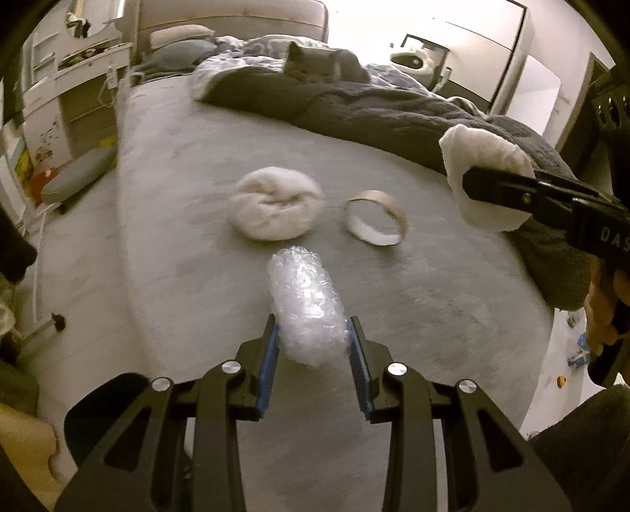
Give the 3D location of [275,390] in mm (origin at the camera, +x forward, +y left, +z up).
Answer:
(122, 21, -73)

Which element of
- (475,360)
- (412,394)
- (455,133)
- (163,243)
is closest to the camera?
(412,394)

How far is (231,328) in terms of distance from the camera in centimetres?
14.1

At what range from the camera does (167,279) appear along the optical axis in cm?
15.7

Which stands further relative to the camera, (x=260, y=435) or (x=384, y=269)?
(x=384, y=269)

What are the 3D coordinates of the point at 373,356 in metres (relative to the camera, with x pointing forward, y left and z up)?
(0.088, -0.024, -0.038)

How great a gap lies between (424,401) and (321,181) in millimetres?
237

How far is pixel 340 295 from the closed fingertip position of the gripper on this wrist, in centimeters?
4.2

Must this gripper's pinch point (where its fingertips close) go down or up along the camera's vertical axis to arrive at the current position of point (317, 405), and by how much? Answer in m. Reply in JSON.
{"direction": "down", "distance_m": 0.047}

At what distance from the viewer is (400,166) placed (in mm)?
316

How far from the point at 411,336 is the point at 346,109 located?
1.141 feet

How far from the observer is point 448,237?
0.235m

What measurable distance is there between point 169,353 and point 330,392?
10.3 centimetres

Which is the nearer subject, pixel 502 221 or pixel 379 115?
pixel 502 221

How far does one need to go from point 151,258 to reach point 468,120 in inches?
18.69

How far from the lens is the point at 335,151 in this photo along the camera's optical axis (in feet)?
1.021

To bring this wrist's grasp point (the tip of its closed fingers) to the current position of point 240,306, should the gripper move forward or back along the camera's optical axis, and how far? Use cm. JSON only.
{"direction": "forward", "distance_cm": 2.1}

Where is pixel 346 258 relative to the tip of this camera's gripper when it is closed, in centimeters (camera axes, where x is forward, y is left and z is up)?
(5.9, -2.7, 3.7)

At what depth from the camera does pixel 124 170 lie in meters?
0.252

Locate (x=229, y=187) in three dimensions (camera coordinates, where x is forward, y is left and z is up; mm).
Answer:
(224, 83, 73)

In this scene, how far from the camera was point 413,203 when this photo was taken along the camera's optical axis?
0.262m

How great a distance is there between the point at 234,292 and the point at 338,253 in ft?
0.280

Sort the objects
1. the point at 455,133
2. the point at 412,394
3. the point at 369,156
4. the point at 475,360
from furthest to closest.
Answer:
the point at 369,156, the point at 475,360, the point at 455,133, the point at 412,394

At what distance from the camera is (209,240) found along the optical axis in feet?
0.592

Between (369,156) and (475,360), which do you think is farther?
(369,156)

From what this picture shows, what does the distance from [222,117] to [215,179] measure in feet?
0.663

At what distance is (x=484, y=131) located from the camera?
97 mm
